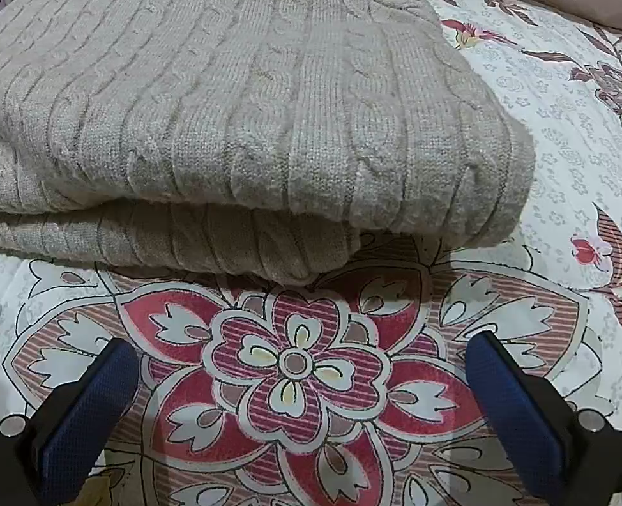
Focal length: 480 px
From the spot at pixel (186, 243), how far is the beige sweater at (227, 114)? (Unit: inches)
1.3 inches
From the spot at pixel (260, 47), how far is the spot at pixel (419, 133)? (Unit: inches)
1.9 inches
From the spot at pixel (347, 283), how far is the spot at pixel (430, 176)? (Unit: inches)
2.0 inches
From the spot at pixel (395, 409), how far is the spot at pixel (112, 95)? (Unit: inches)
4.5 inches
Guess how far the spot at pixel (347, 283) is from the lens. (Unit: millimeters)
137 millimeters
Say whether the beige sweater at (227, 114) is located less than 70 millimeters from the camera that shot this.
No
